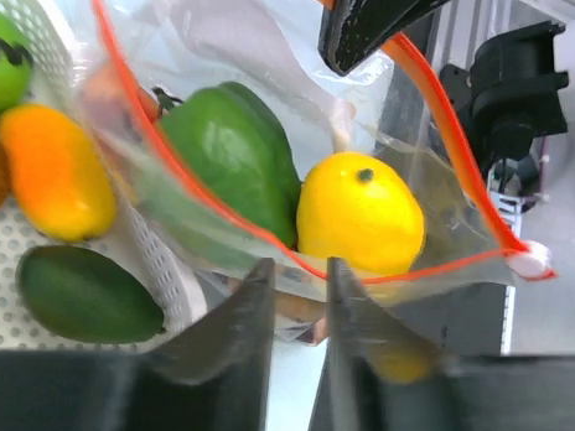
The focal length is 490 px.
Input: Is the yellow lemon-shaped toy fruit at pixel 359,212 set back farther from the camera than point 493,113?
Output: No
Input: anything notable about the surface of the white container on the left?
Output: Yes, it's dotted with lots of small holes.
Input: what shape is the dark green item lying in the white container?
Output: a rounded, elongated oval
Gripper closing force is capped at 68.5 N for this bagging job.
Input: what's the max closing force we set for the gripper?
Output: 68.5 N
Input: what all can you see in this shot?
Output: A clear bag with an orange-red rim holding green and yellow produce-like items, more of them in a white holed container, and dark gripper parts.
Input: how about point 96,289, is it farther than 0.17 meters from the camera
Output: Yes
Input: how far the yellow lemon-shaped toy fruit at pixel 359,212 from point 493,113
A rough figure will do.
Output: 0.21 meters
